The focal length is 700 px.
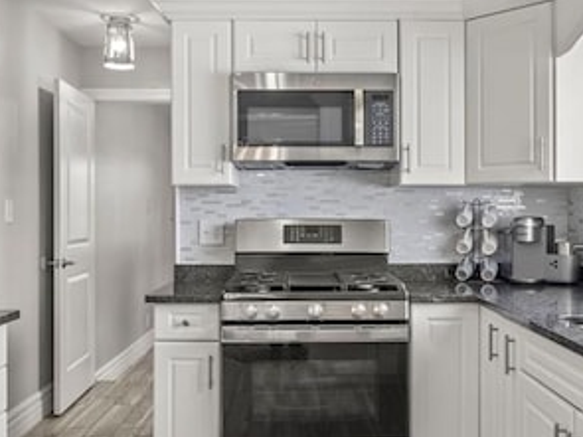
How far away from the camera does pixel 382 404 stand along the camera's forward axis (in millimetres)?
2829

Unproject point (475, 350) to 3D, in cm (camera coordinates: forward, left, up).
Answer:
(287, -77, -55)

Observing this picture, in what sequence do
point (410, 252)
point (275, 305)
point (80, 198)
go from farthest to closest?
point (80, 198)
point (410, 252)
point (275, 305)

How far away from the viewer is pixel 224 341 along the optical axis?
9.31ft

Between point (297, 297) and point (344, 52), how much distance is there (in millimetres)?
1172

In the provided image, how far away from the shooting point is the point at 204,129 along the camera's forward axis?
3.24m

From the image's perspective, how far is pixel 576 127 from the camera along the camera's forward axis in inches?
114

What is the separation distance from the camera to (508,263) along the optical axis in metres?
3.38

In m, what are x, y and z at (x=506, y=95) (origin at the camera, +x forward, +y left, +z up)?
(3.09, -0.96, 0.54)

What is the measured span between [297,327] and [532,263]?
118 centimetres

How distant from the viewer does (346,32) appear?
3225 millimetres

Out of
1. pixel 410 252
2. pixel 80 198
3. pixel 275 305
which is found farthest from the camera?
pixel 80 198

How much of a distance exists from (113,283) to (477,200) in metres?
3.07

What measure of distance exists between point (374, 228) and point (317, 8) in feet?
3.49

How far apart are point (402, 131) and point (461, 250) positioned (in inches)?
25.5

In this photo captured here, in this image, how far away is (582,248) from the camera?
10.5 ft

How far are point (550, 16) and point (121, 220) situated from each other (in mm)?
3699

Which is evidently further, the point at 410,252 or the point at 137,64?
the point at 137,64

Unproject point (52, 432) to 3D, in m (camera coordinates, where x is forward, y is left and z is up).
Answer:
(4.00, 1.35, -1.21)

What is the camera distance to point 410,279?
3.44m

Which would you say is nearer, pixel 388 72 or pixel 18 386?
pixel 388 72

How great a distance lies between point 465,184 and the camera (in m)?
3.27

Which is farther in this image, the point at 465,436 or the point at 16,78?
the point at 16,78
